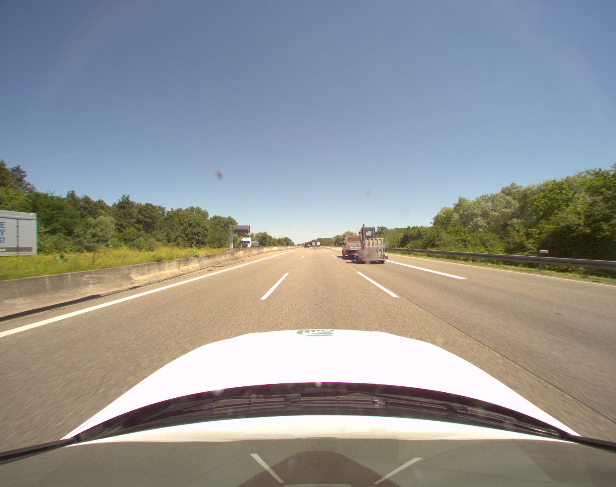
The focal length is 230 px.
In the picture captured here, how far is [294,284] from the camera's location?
8.76 m

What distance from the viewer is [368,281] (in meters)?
8.97

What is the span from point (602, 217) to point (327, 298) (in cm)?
1492

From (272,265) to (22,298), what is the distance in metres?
11.8

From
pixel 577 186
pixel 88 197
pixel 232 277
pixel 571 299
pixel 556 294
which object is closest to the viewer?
pixel 571 299

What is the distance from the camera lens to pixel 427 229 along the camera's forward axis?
29.3 m

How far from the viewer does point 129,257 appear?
9744mm

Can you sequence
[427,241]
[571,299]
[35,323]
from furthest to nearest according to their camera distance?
[427,241] > [571,299] > [35,323]

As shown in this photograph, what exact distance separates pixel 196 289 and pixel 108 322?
11.4ft

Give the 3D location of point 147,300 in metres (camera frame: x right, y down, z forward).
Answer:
(-4.51, 1.58, 6.29)

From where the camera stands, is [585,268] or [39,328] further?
[585,268]

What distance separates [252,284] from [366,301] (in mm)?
4733

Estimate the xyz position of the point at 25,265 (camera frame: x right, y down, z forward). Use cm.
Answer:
(-756, 60, 608)

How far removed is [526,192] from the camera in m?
37.8

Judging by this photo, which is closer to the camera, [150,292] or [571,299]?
[571,299]

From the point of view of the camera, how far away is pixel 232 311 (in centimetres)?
519

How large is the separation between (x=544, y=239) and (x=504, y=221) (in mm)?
32559

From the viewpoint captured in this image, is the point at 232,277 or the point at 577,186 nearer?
the point at 232,277

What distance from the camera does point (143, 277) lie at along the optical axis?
925cm

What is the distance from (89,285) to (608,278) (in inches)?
697

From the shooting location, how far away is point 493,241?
2484 centimetres

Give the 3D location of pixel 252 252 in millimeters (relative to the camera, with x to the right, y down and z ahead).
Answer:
(-8221, 1398, 31954)

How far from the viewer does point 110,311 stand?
5302 millimetres
